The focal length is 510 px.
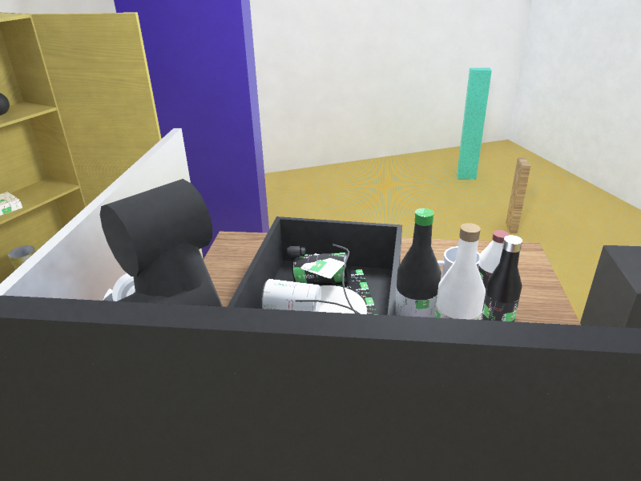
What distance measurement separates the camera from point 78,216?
0.88 m

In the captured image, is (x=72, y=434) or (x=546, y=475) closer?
(x=546, y=475)

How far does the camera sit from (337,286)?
109.7 cm

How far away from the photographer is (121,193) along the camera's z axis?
998mm

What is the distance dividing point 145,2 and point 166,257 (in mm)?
1783

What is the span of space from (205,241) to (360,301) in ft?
1.40

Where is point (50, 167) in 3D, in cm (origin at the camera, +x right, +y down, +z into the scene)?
(-92.0, -24.9, 173.6)

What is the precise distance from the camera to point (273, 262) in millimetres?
1187

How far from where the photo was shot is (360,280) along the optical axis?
3.805 feet

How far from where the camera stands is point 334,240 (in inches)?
47.97

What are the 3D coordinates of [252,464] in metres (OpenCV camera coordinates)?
(-0.044, 0.146, 0.333)

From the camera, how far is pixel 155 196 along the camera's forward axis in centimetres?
66.7

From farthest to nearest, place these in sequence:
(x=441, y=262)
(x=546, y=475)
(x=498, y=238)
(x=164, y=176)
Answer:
(x=164, y=176), (x=441, y=262), (x=498, y=238), (x=546, y=475)

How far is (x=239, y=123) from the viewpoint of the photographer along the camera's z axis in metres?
2.28

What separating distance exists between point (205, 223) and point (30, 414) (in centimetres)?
38.7

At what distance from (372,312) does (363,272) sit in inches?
7.01

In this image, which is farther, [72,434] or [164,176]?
[164,176]

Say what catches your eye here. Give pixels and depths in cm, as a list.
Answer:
- can (288, 295): 99.4 cm
- bottle (504, 284): 91.4 cm
- card (324, 267): 109.8 cm
